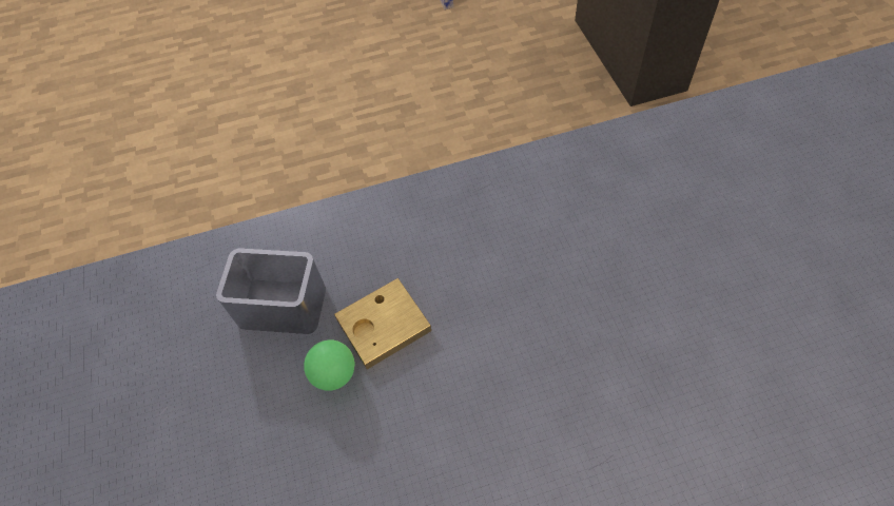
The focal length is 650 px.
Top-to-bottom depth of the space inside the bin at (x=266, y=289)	6.6 cm
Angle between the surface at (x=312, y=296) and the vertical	0 deg
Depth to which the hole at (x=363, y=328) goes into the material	1.0 cm
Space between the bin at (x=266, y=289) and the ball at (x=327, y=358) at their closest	3.5 cm
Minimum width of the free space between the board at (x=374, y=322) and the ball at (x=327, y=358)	0.8 cm
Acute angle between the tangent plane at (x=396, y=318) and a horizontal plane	0 deg
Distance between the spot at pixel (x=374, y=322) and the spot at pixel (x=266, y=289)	15.4 cm
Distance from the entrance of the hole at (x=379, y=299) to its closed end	1.3 cm
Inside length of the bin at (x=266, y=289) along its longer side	9.1 cm
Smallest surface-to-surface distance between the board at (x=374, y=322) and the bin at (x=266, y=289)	2.2 cm
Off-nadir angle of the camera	32 deg
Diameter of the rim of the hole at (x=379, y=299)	1.2 cm
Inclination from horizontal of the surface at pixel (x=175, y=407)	0 deg
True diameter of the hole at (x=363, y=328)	2.6 cm
